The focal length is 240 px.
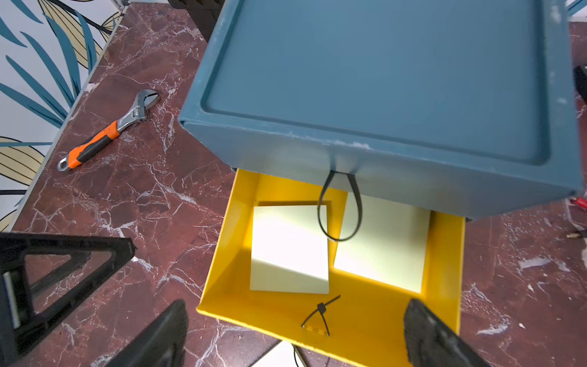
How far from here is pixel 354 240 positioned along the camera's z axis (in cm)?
22.9

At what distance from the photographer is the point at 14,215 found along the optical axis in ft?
1.42

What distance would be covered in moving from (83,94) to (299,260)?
20.90 inches

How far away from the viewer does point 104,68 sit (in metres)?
0.47

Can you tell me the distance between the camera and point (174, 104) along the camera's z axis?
42.2 centimetres

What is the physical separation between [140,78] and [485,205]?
54.8cm

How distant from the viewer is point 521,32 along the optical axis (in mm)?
114

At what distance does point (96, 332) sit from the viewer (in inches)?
13.22

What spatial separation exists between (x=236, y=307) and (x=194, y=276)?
0.16 metres

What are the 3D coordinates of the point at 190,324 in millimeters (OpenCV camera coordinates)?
(-136, 173, 320)

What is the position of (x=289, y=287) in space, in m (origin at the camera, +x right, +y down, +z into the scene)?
(-0.004, 0.091, 0.231)

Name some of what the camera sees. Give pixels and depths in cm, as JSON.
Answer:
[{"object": "orange-handled wrench", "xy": [110, 130], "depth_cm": 41.2}]

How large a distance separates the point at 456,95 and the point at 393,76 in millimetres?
30

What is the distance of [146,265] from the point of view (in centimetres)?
35.0

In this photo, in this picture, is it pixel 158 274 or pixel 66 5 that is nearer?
pixel 158 274

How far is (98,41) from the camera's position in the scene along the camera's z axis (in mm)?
543

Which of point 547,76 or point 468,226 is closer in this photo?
point 547,76

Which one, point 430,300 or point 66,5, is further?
point 66,5
